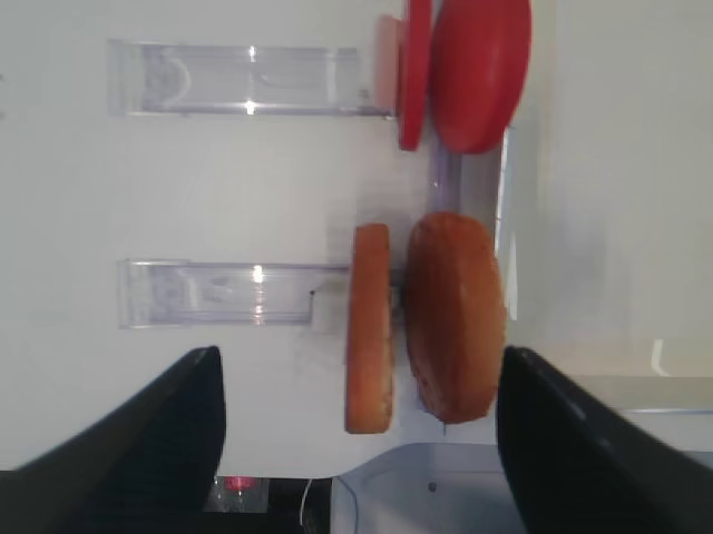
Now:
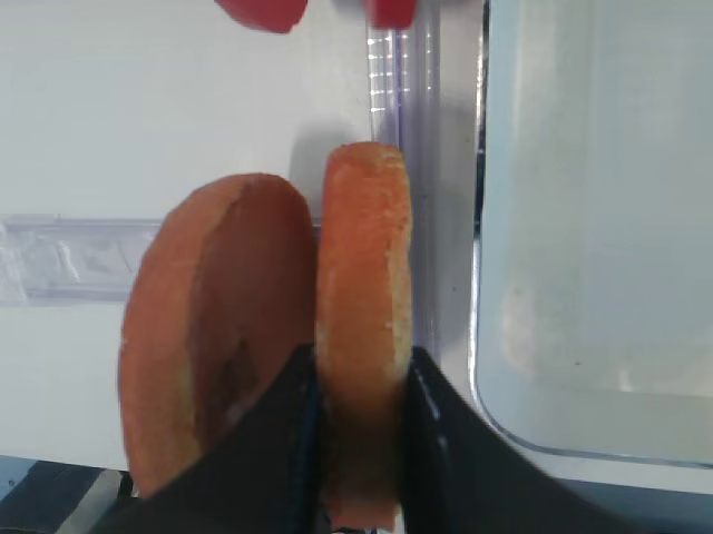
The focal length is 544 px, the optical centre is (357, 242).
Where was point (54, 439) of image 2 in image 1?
hidden
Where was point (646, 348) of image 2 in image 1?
[579, 348]
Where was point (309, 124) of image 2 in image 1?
[383, 203]
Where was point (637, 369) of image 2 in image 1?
[574, 362]
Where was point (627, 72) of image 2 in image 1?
[564, 186]
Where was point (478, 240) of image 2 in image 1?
hidden
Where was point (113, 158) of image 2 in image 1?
[244, 220]
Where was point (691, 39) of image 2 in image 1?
[594, 171]
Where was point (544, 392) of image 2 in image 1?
hidden
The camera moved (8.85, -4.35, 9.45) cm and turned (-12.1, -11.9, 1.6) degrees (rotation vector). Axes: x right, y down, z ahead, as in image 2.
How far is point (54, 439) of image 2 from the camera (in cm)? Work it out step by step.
Same point in image 1: hidden, so can't triangulate
Estimated depth ≈ 26.6 cm
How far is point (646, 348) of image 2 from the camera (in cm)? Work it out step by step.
Same point in image 1: (579, 348)
Lens distortion: small
Without the rotation = (579, 348) rotated by (12.1, 11.9, -1.6) degrees = (721, 228)
Disparity in y = 228 − 348 = -120 px
Pixels from centre = 228 − 242 = -14 px
Depth = (focal length × move down − pixels from centre × move ahead) / disparity = (544 × (-4.35) − (-14) × 9.45) / (-120) = (-2366.4 − (-132.3)) / (-120) = -2234.1 / (-120) = 18.6 cm
